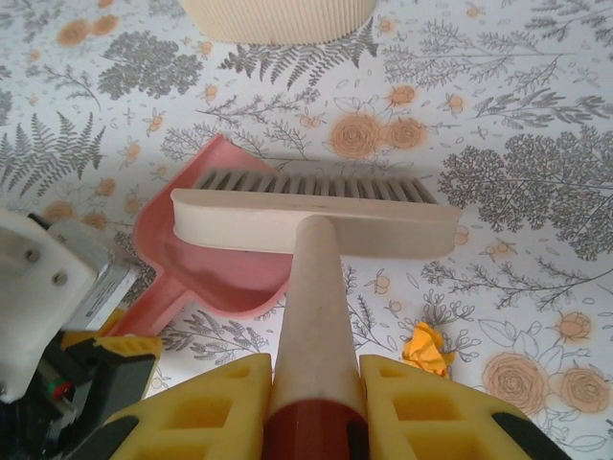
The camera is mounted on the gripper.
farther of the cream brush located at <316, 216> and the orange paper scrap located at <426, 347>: The orange paper scrap.
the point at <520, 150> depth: 29.2 cm.
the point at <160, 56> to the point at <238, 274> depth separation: 10.0 cm.
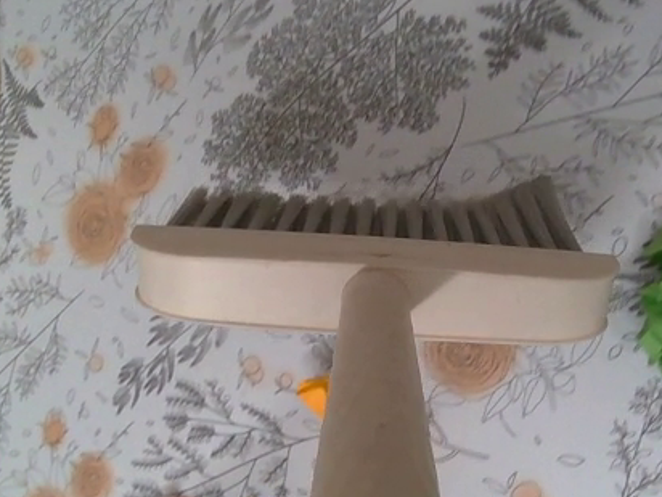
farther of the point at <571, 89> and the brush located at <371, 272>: The point at <571, 89>.
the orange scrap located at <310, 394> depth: 26.8 cm.
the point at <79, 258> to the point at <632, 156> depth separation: 11.3 cm.
